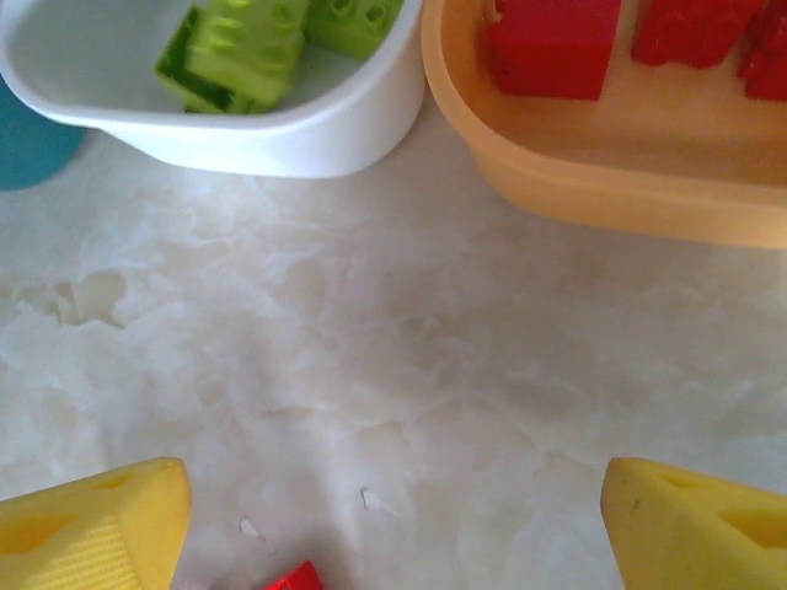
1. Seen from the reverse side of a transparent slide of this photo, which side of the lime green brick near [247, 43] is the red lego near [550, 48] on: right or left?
left
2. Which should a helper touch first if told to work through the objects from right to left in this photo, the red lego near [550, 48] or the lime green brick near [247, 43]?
the red lego
